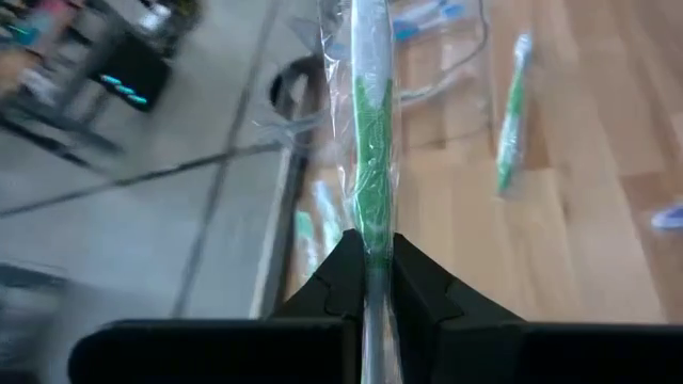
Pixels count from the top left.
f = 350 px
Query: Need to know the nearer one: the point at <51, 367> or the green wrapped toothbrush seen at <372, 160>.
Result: The green wrapped toothbrush seen at <372, 160> is nearer the lens.
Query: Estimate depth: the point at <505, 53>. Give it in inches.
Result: That's 15.2 inches.
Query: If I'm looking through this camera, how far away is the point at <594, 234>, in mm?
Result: Roughly 265 millimeters from the viewpoint.
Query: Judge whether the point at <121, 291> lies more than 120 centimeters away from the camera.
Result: Yes.
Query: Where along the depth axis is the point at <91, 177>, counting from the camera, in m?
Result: It's about 3.201 meters away.
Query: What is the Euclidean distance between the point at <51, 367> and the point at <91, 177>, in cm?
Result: Close to 172.4 centimeters.
